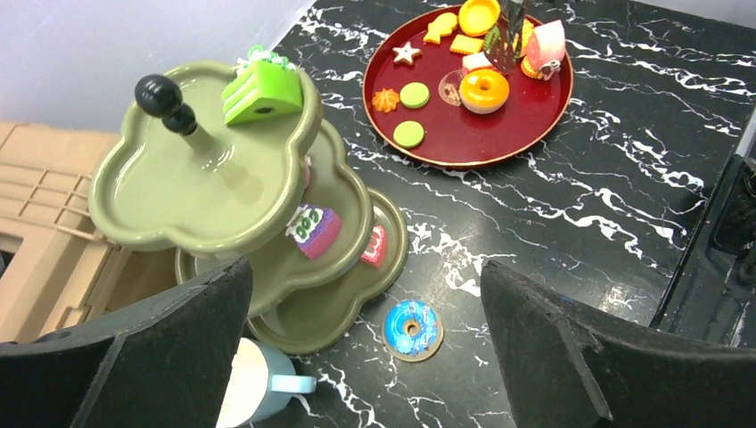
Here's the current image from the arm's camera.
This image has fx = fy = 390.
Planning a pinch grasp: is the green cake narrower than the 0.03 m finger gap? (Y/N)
N
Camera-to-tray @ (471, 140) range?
About 0.550 m
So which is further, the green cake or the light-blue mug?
The light-blue mug
